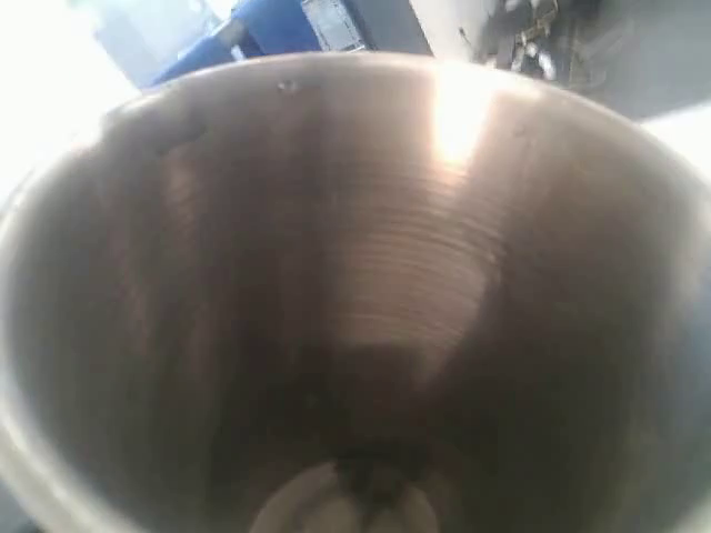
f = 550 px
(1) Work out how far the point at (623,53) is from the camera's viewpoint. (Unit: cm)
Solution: 190.6 centimetres or so.
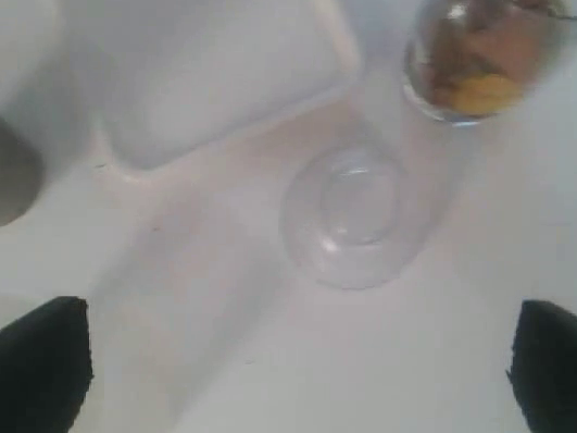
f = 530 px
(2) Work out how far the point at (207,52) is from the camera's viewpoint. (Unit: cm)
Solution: 36.1 centimetres or so.
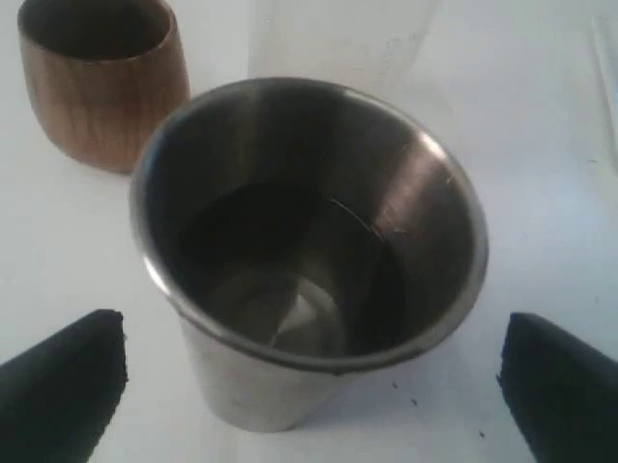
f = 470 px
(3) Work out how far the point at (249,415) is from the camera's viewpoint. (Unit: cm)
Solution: 17.4 centimetres or so.
